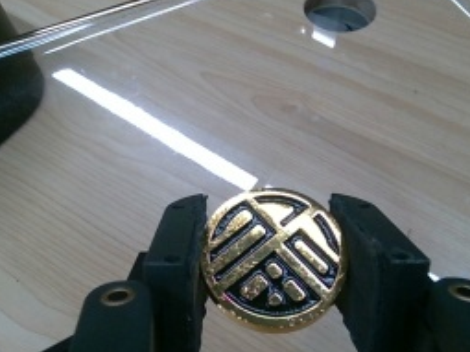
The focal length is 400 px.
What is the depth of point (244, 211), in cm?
9.3
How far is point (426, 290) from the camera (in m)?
0.071
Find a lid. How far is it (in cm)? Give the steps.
Position in the image: (273, 260)
Edges: (272, 188), (272, 330)
Span in pixels = 330 - 188 = 142 px
Actual span ≈ 3.2 cm
Depth = focal length × actual span / span in pixels = 400 × 3.2 / 142 = 9.0 cm
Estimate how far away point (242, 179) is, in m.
0.217
